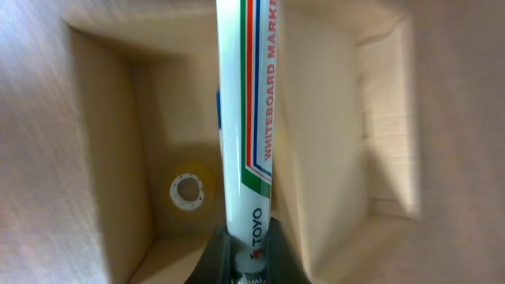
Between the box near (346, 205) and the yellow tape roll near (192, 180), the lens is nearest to the box.
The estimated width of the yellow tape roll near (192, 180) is 50 mm.
